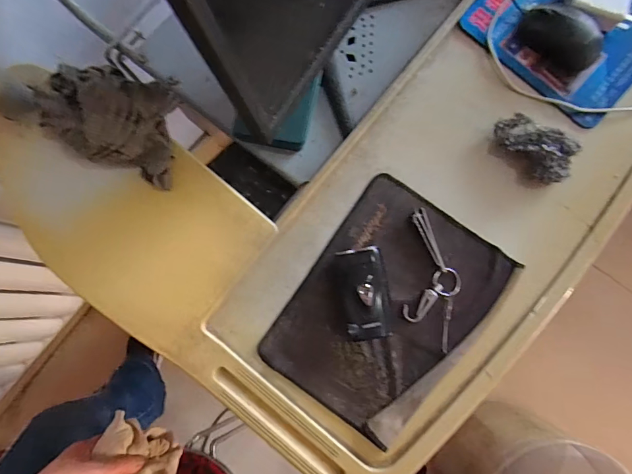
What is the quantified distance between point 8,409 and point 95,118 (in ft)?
3.56

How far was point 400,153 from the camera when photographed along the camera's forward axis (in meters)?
0.43

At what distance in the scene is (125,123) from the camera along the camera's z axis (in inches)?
13.82

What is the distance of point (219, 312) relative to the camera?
39.8 cm

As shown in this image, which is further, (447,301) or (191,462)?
(191,462)

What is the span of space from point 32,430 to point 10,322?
0.27 meters

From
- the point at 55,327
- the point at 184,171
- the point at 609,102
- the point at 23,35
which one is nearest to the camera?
the point at 184,171

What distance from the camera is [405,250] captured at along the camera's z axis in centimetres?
41.4

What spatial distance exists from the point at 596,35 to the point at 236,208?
445 mm

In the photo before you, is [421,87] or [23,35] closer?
[421,87]

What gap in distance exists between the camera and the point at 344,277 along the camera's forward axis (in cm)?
39.1

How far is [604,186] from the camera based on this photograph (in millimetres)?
422

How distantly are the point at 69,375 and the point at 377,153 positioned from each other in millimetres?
1176

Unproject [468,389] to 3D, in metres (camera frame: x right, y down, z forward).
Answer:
(0.160, 0.160, 0.394)

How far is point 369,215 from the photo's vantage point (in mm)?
415

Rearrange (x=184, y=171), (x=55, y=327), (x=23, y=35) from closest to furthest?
(x=184, y=171)
(x=23, y=35)
(x=55, y=327)

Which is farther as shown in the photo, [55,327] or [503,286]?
[55,327]

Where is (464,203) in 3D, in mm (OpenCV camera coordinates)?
(173, -39, 435)

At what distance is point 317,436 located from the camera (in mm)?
384

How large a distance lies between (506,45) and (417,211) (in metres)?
0.24

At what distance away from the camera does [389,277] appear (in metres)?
0.41

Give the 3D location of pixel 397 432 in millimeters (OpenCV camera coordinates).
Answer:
(83, 196, 381)

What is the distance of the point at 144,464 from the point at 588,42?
72.1 cm
